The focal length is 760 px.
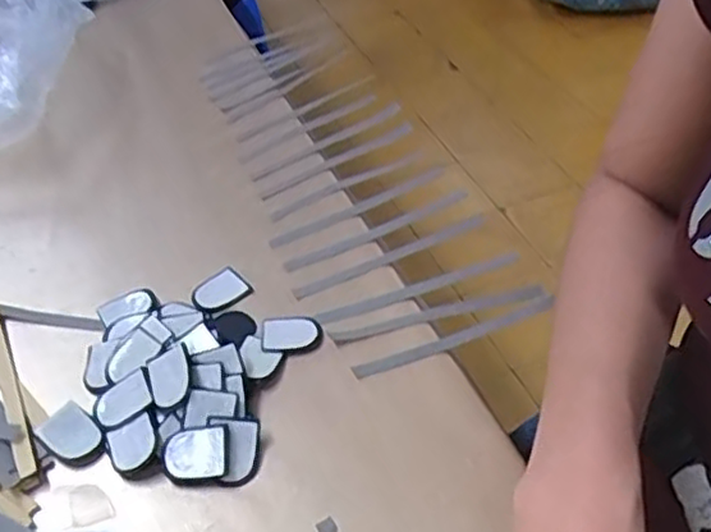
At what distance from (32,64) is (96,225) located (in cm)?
16.6

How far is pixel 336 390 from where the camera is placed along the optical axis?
0.41 meters

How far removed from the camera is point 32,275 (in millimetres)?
491

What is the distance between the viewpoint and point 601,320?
35.4 centimetres

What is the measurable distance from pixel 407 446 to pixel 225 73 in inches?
15.51

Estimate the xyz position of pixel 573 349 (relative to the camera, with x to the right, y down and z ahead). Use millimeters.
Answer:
(101, 39, 351)

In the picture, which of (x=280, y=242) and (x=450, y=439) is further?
(x=280, y=242)

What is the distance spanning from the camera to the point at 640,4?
207.0 centimetres

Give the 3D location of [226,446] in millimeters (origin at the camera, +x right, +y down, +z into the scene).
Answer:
(-64, 90, 374)

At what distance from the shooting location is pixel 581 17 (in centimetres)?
210.5

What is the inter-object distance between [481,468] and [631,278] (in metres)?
0.12

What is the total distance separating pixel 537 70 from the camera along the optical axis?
6.467ft

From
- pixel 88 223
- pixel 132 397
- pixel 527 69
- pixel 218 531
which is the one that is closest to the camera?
pixel 218 531

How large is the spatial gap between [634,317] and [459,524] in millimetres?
126

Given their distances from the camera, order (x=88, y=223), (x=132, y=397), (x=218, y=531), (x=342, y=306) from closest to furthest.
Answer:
(x=218, y=531), (x=132, y=397), (x=342, y=306), (x=88, y=223)

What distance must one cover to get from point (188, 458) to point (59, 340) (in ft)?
0.43

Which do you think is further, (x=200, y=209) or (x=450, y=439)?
(x=200, y=209)

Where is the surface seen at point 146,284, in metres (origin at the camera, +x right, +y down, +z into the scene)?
(-0.130, 0.012, 0.470)

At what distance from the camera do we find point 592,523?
269 mm

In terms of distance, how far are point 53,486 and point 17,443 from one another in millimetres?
30

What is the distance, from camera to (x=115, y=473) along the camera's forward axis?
377mm

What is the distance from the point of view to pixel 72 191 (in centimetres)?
54.7

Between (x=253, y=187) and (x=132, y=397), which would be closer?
(x=132, y=397)
